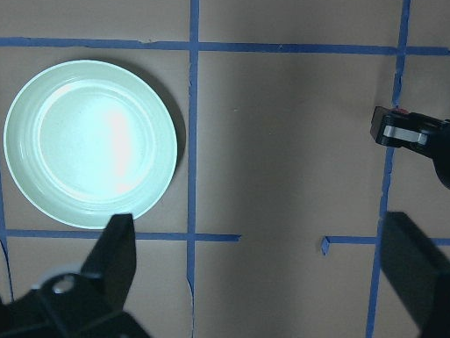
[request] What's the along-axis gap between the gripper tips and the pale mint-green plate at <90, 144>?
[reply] 323 millimetres forward.
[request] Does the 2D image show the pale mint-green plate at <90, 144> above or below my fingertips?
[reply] The pale mint-green plate at <90, 144> appears above the fingertips in the 2D image.
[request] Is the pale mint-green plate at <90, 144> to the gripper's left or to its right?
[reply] Going by the photo, left.
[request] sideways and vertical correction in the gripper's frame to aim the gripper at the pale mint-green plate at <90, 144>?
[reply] Go 182 millimetres left and 52 millimetres down.
